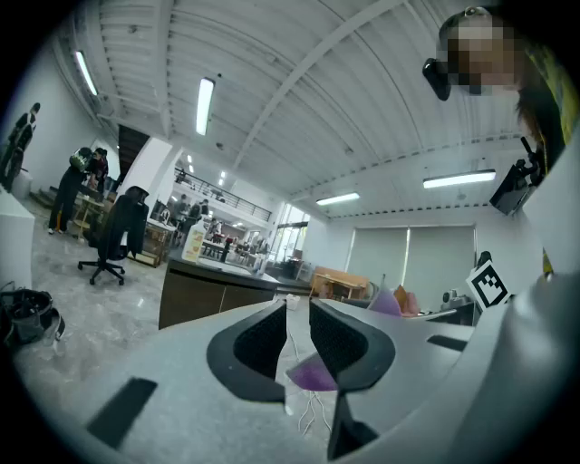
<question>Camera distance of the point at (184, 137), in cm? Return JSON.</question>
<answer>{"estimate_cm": 244.8}</answer>
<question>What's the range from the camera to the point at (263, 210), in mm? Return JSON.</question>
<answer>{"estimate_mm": 5364}</answer>
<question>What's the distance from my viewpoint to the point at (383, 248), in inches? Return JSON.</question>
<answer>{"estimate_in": 141.5}</answer>
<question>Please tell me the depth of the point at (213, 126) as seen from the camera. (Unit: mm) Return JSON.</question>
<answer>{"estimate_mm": 2112}</answer>
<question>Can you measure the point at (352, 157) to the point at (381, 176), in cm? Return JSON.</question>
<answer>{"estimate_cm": 73.3}</answer>
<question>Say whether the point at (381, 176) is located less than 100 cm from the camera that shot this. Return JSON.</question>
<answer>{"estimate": false}</answer>
